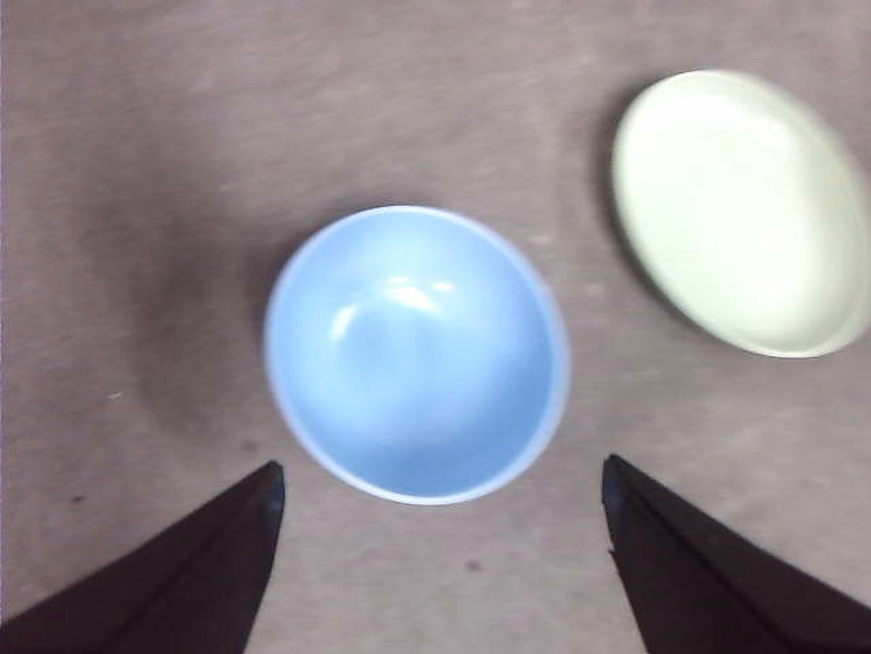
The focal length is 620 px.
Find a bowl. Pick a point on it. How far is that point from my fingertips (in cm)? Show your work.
Where the fingertips would meet: pixel (450, 476), depth ≈ 12.3 cm
Bowl: pixel (418, 354), depth ≈ 31.8 cm
Forward = object depth - fingertip depth = 31.8 - 12.3 = 19.5 cm
Right of the fingertips ≈ -1.5 cm
Down from the fingertips ≈ -1.6 cm
Total distance = √(forward² + right² + down²) = √(19.5² + (-1.5)² + (-1.6)²) = 19.6 cm
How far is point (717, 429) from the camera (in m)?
0.374
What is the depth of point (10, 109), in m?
0.304
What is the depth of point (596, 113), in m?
0.413
